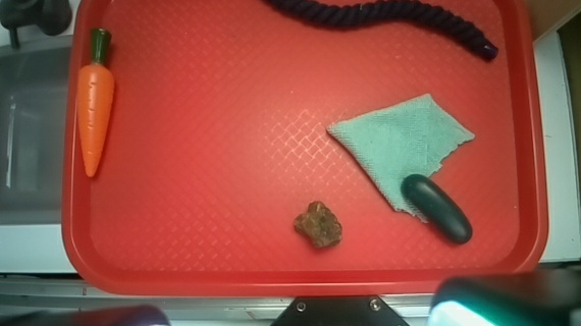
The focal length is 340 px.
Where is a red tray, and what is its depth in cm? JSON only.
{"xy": [306, 275], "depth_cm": 28.1}
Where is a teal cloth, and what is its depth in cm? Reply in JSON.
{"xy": [403, 144], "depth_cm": 28.9}
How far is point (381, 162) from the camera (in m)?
0.286
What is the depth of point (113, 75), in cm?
29.0
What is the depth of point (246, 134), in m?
0.290
